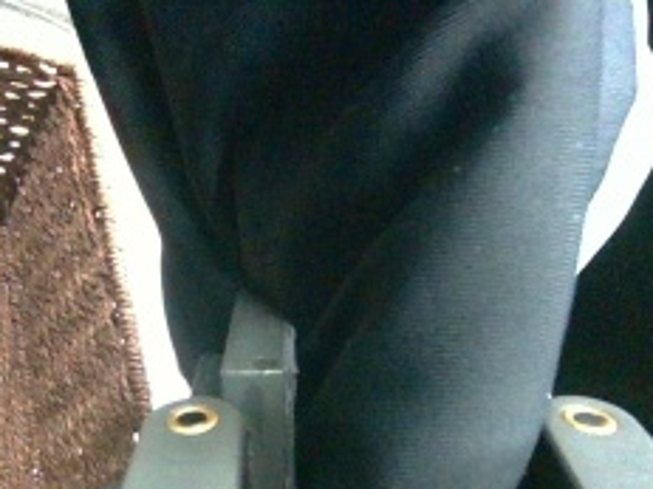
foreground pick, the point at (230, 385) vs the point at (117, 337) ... the point at (230, 385)
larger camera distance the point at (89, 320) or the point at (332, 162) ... the point at (89, 320)
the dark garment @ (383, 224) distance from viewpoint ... 72 mm
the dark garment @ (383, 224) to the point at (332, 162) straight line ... 9 mm
